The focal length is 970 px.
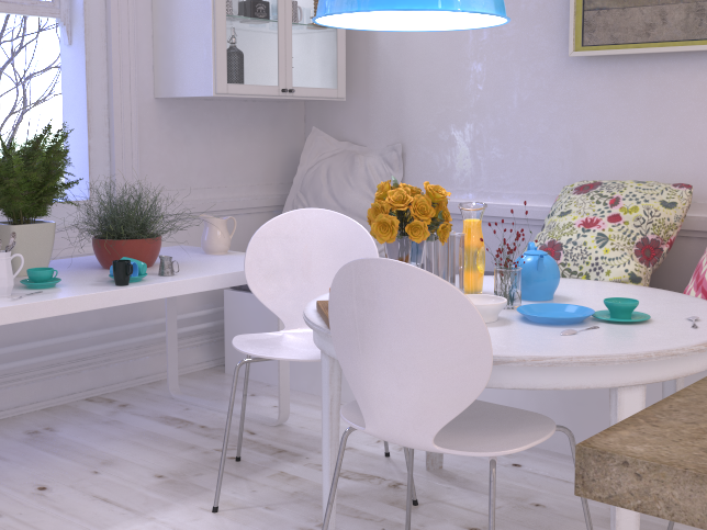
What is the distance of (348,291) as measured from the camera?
211cm

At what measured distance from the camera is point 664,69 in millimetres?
3698

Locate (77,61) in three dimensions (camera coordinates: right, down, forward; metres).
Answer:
(-1.14, -0.84, 4.06)

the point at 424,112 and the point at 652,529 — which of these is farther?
the point at 424,112

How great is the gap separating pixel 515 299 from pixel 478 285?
200mm

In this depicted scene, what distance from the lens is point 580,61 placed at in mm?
3928

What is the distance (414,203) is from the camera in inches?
100

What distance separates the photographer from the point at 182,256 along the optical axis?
12.3 ft

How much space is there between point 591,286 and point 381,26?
3.39ft

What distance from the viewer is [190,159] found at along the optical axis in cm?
444

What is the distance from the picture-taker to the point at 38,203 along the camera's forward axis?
327 centimetres

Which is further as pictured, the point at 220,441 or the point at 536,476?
the point at 220,441

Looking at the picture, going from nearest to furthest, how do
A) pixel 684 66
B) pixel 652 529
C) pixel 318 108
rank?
pixel 652 529, pixel 684 66, pixel 318 108

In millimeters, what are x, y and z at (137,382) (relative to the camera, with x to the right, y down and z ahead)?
(-927, 504, 4246)

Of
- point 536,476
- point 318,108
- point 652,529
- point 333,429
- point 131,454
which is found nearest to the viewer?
point 333,429

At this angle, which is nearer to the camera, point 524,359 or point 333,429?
point 524,359

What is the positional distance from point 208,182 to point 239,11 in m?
0.85

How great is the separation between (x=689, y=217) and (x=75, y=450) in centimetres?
240

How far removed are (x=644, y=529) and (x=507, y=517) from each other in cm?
38

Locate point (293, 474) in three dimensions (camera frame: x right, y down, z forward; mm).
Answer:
(-191, 673, 3160)

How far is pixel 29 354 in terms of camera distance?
3.92m

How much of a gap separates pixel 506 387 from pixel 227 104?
9.30ft

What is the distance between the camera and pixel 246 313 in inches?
170
